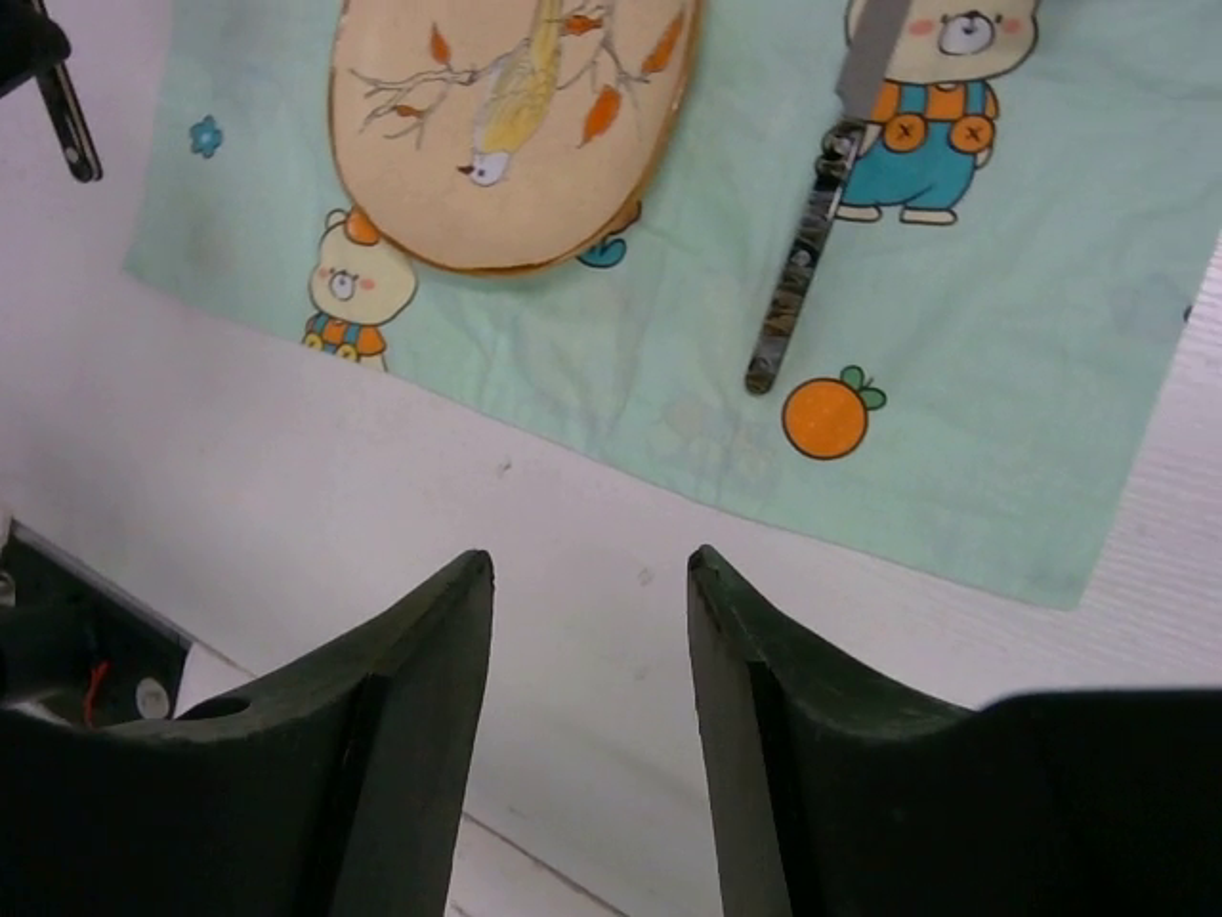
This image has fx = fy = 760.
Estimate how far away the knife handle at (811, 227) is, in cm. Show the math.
True span ≈ 11.3 cm
Edge pixels: (754, 392), (849, 121)
Apparent span = √((849 - 754)² + (392 - 121)²) = 287 px
Depth = focal length × true span / apparent span = 760 × 11.3 / 287 = 29.9 cm
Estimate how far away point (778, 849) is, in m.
0.069
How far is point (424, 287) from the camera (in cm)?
38.9
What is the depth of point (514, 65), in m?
0.353
